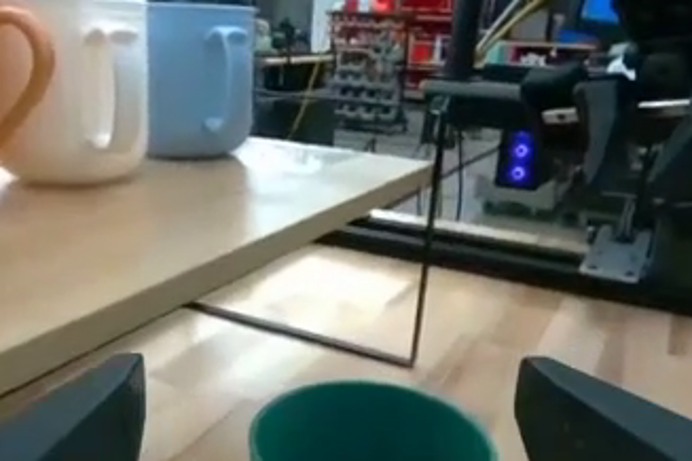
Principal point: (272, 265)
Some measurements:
(1) In the camera frame (x right, y down, z forward), what are the coordinates of the green cup if the origin is placed at the point where the gripper's fingertips meet? Use m.
Solution: 0.028, 0.054, 0.150
